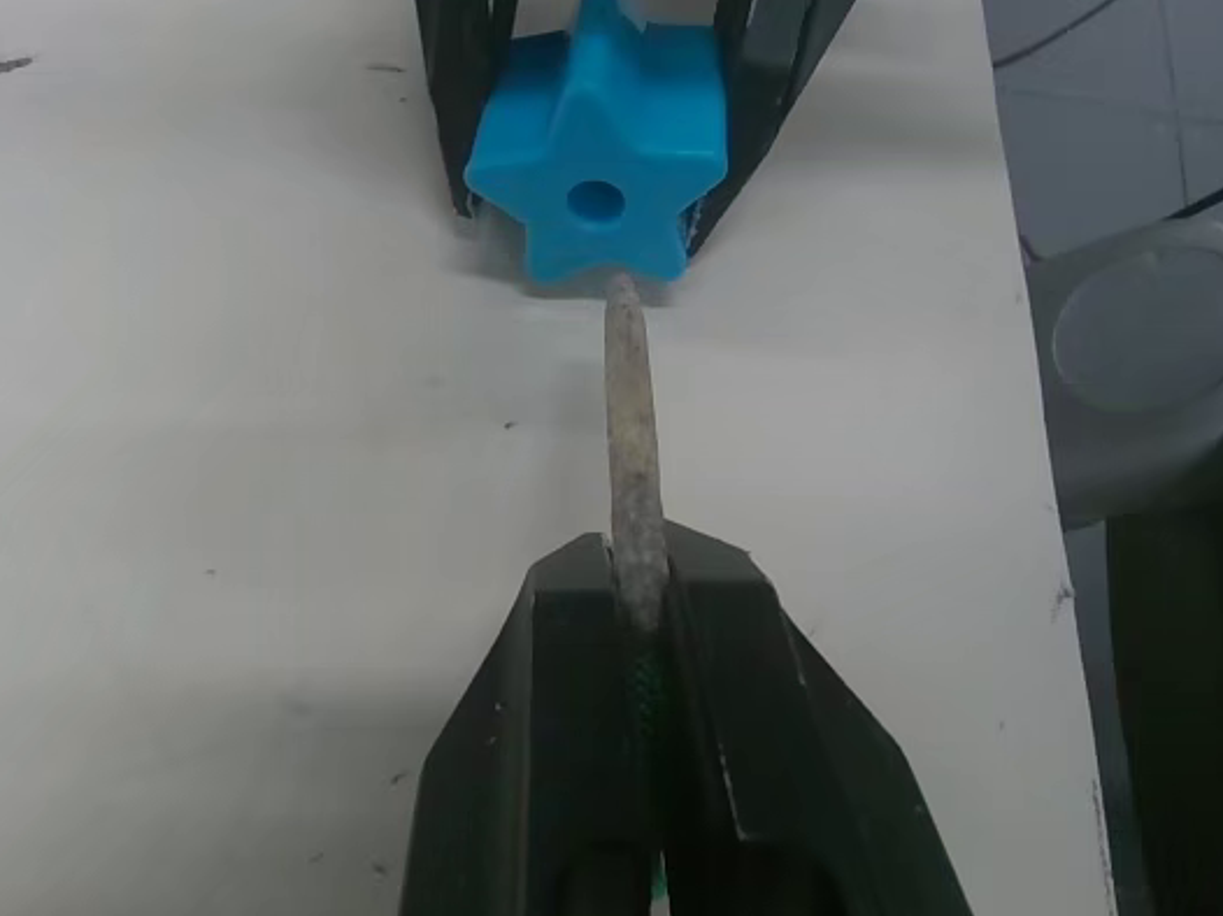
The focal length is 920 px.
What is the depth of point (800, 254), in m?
0.14
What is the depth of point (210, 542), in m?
0.12
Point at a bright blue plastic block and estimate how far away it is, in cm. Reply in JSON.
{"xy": [601, 140], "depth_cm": 11.2}
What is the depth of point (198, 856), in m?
0.10
